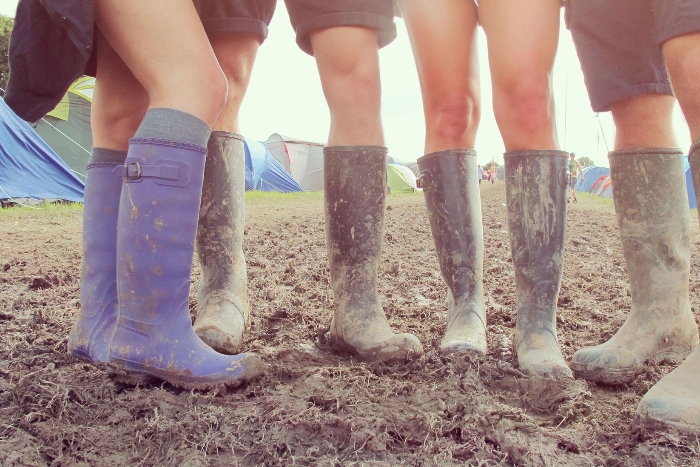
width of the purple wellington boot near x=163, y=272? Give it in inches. 4.5 inches wide.
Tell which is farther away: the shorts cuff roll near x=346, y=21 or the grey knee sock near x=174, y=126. The shorts cuff roll, by depth.
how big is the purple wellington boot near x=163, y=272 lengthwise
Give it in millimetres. close to 377 millimetres
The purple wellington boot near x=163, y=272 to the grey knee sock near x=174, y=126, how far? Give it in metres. It's about 0.222 metres.
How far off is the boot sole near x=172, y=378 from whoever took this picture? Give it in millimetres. Approximately 994 millimetres.
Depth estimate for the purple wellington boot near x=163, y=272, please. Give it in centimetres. Somewhere near 100.0 centimetres.
